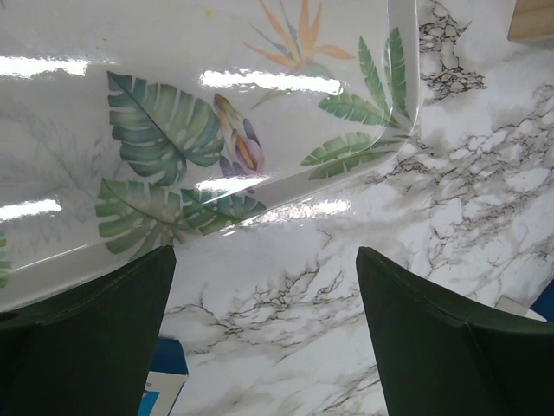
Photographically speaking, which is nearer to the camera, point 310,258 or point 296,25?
point 296,25

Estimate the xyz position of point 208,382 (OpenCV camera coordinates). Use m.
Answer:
(-0.055, 0.131, 0.258)

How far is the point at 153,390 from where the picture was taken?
0.655ft

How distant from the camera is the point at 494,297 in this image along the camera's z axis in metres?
0.406

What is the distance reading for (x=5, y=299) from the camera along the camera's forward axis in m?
0.169

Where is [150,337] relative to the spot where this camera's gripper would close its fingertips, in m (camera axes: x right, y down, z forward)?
(-0.041, 0.028, -0.025)

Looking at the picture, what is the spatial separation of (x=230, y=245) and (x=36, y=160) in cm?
11.9

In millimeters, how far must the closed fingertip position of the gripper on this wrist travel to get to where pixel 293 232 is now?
104

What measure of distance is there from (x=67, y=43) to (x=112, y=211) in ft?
0.275

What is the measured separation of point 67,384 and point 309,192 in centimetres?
17.0

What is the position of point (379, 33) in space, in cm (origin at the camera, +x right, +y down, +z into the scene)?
(6.8, -12.2, 22.9)

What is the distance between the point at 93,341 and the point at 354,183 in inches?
8.39

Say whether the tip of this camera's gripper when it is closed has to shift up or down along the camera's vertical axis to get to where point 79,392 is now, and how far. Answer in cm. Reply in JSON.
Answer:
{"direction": "down", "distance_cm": 2.5}

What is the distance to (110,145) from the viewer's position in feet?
0.578

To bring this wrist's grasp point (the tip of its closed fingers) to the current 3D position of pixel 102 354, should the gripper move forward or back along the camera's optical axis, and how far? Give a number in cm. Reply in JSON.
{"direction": "back", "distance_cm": 5.8}

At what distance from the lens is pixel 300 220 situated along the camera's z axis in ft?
0.825

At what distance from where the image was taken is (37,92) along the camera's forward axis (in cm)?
15.6

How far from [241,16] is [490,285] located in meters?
0.391

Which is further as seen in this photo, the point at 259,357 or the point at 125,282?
the point at 259,357

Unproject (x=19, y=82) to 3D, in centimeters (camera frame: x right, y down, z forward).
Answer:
(-11.8, -5.9, 15.3)

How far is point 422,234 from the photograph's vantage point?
1.034ft

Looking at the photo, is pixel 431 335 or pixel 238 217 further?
pixel 238 217

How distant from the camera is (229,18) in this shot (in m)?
0.183

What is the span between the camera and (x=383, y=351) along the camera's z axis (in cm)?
11.6

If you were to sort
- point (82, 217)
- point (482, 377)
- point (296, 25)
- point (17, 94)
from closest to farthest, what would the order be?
1. point (482, 377)
2. point (17, 94)
3. point (82, 217)
4. point (296, 25)

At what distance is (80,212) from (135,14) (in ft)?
0.343

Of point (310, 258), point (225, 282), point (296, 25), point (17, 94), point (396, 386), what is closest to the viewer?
point (396, 386)
